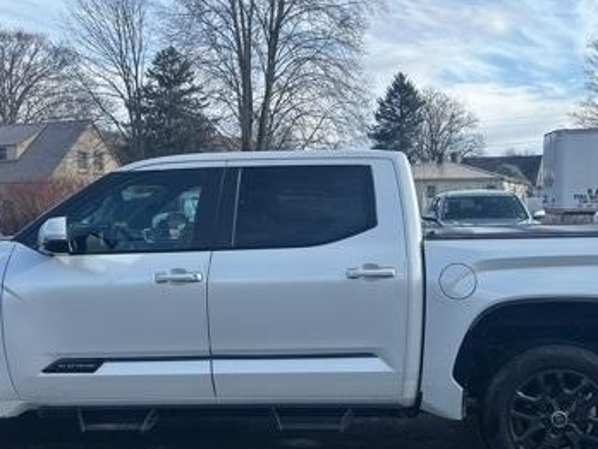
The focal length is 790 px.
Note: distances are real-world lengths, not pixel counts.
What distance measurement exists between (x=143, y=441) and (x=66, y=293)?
1.47m

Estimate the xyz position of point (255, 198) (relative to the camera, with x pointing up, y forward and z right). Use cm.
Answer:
(15, 478, -26)

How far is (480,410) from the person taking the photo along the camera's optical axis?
4.62 m

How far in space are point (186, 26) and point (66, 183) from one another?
11.9 meters

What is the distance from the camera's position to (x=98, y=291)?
4603 millimetres

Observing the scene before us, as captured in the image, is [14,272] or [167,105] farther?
[167,105]

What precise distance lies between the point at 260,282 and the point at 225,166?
0.82m

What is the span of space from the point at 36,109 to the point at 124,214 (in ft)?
256

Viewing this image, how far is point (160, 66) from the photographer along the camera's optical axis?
46096 millimetres

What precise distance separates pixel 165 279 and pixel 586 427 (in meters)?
2.55

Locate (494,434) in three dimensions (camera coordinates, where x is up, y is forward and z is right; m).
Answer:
(-1.20, 4.52, 1.12)

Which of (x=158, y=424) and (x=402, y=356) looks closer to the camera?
(x=402, y=356)

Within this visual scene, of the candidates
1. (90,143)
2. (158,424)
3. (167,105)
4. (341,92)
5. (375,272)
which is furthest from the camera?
(90,143)

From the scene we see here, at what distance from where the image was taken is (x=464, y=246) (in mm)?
4510

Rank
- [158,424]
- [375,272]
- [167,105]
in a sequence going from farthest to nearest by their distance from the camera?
[167,105] > [158,424] > [375,272]

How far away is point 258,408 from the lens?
469 centimetres

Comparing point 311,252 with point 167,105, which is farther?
point 167,105

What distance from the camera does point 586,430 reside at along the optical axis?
4486 millimetres

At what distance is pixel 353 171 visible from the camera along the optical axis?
4.78 m

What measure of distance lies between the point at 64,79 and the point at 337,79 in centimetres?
2184

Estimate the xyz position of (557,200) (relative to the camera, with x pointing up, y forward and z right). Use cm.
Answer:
(78, 2569, 839)

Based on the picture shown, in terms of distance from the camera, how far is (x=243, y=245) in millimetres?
4663

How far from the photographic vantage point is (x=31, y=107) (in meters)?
78.3
